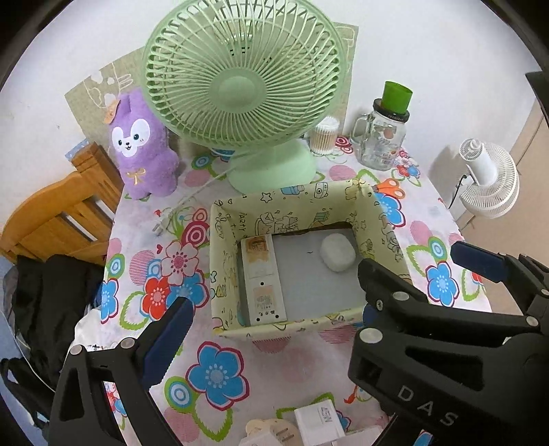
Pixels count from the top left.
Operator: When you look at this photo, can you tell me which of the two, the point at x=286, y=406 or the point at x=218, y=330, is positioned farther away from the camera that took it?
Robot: The point at x=286, y=406
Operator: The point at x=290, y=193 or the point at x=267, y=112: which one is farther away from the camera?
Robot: The point at x=290, y=193
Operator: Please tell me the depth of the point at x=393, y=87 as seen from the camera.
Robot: Approximately 9.5 inches
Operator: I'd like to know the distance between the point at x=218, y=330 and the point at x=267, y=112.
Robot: Approximately 8.4 inches
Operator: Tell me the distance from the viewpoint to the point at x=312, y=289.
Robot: Approximately 10.7 inches
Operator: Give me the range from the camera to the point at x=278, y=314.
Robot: Approximately 9.4 inches
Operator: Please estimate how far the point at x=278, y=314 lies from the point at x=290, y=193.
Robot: Approximately 5.7 inches
